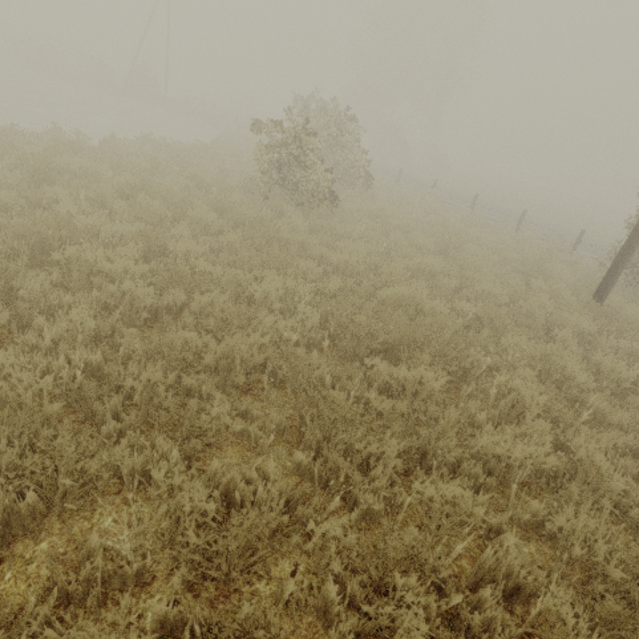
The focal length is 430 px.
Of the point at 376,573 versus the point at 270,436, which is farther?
the point at 270,436

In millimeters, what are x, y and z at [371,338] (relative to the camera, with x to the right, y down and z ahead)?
(693, 229, 5735)

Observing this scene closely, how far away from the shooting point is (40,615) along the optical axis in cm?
235

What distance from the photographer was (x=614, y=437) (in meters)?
4.91

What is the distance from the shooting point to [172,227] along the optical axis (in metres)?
7.87

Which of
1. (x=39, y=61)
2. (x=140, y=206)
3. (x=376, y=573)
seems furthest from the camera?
(x=39, y=61)

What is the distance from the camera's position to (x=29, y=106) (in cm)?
2024

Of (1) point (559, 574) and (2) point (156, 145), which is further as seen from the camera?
(2) point (156, 145)

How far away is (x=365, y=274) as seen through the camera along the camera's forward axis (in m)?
8.08

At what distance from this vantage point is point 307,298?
5801 mm

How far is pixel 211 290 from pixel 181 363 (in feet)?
5.67

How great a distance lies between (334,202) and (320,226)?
5.72ft

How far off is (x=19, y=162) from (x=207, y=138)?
17349 mm

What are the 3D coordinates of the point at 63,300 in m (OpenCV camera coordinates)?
(-2.93, -0.23, 4.85)

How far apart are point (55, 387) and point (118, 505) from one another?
1.31 m

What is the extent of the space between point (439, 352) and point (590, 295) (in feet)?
20.4

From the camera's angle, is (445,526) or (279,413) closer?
(445,526)

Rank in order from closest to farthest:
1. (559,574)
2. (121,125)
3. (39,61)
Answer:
(559,574)
(121,125)
(39,61)

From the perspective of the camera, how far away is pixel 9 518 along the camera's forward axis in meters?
2.79

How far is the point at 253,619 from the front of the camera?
239 centimetres

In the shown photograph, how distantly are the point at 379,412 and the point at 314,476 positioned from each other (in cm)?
138
